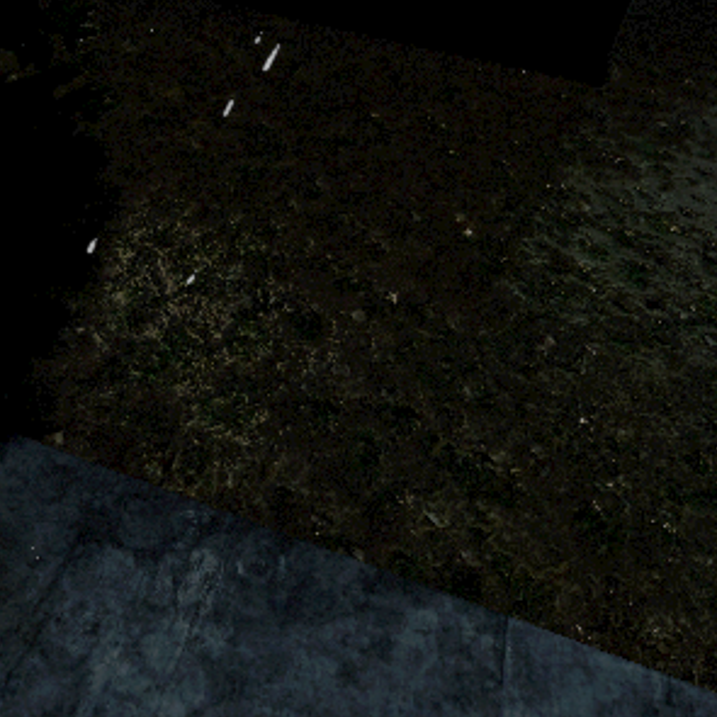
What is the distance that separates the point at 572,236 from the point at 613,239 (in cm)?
33

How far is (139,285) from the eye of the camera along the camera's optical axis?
4.87 metres

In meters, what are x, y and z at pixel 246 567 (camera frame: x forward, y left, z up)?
(3.53, 0.52, -0.91)

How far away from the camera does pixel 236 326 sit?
188 inches

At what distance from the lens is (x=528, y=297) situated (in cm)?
557

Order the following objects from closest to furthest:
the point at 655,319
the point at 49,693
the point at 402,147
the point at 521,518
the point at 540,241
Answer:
the point at 49,693, the point at 521,518, the point at 655,319, the point at 540,241, the point at 402,147

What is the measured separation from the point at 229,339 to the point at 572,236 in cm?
295

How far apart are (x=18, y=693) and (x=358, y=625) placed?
139 centimetres

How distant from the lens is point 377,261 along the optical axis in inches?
218

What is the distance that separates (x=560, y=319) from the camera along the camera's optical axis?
215 inches

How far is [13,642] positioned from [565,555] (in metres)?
2.60

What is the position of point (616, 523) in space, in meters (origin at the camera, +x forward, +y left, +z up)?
(4.35, -1.26, -0.81)

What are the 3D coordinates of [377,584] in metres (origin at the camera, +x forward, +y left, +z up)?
(3.62, -0.05, -0.98)

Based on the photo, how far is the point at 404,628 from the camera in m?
3.51

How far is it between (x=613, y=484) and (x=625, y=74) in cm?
589

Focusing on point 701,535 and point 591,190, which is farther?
point 591,190

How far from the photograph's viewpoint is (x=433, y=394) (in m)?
4.73

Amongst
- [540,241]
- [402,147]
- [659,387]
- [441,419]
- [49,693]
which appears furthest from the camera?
[402,147]

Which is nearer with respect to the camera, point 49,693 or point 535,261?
point 49,693

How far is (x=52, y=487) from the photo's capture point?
357cm

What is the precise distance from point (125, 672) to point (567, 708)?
1.77 meters

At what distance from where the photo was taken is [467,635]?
11.7 feet

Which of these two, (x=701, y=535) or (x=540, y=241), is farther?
(x=540, y=241)
